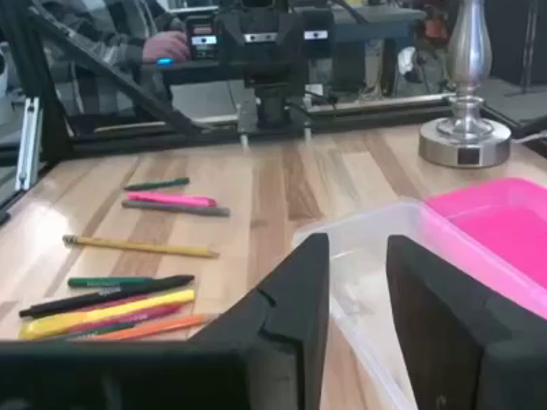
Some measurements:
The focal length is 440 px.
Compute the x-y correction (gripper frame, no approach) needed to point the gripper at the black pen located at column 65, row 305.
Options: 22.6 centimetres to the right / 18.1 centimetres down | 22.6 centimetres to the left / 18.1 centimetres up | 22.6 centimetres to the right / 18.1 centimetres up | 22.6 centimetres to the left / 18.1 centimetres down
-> 22.6 centimetres to the left / 18.1 centimetres down
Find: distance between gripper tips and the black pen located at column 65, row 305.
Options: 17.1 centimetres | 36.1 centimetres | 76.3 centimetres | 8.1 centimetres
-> 36.1 centimetres
